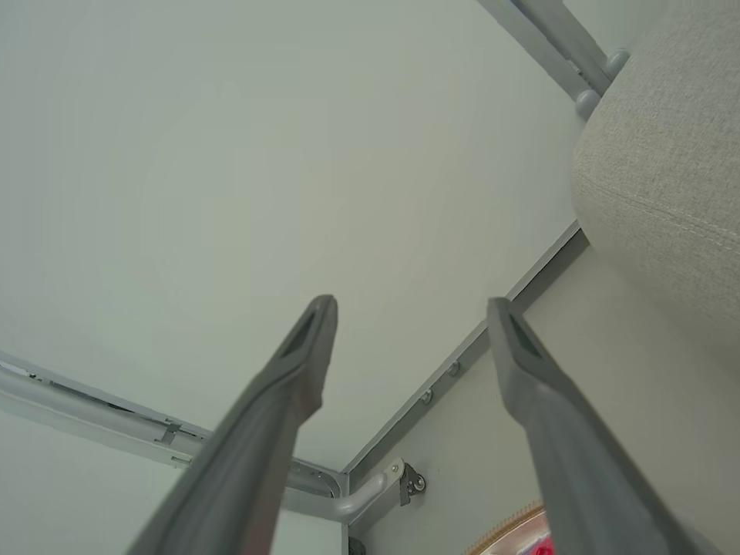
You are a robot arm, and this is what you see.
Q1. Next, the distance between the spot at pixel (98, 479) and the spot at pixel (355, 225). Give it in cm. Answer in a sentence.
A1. The straight-line distance between the spot at pixel (98, 479) and the spot at pixel (355, 225) is 60.7 centimeters.

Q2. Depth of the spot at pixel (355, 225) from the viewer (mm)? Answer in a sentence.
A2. Seen from the camera, the spot at pixel (355, 225) lies at a depth of 664 millimeters.

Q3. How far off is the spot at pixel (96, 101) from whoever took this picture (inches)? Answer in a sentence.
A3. Measured from the camera, the spot at pixel (96, 101) is 21.6 inches away.

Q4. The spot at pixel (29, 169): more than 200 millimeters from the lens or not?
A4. Yes

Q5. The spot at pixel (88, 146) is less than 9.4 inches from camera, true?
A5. No

